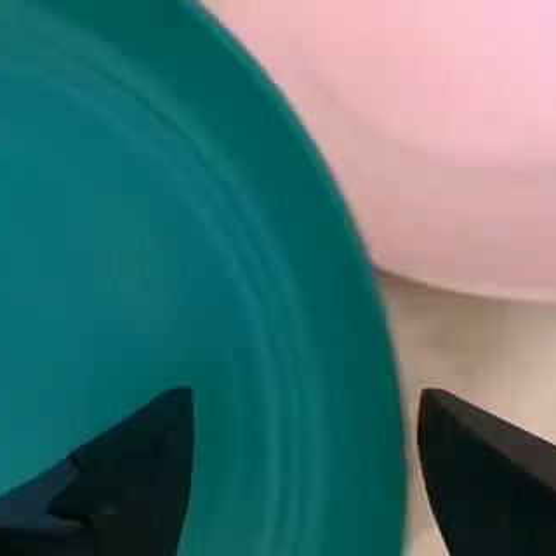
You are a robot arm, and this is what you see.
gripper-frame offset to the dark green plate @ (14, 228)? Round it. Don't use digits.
left by seven centimetres, up by three centimetres, forward by four centimetres

